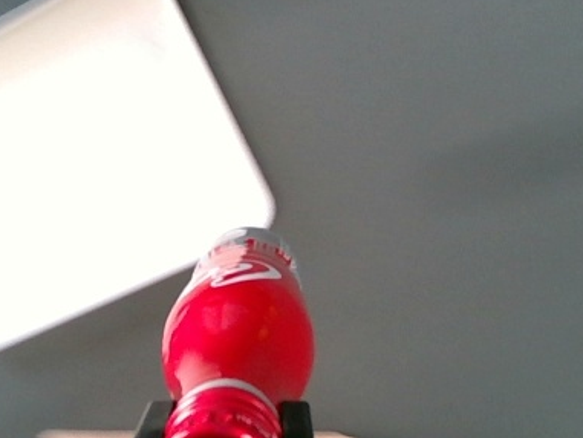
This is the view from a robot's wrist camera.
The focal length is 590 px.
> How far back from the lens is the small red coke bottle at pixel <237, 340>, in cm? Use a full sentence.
By my estimate, the small red coke bottle at pixel <237, 340> is 16.2 cm from the camera.
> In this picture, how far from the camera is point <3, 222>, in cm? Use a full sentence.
The depth of point <3, 222> is 55.1 cm.
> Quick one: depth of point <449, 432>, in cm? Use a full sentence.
Looking through the camera, point <449, 432> is about 61.8 cm away.
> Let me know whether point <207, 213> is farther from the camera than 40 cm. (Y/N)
Y
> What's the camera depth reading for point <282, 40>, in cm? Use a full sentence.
The range from the camera to point <282, 40> is 50.4 cm.
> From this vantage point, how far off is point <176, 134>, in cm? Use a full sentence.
In camera coordinates, point <176, 134> has a depth of 52.6 cm.
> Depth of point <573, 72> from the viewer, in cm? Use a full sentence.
In camera coordinates, point <573, 72> has a depth of 51.2 cm.
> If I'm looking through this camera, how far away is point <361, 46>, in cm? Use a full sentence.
Point <361, 46> is at a depth of 50.6 cm.
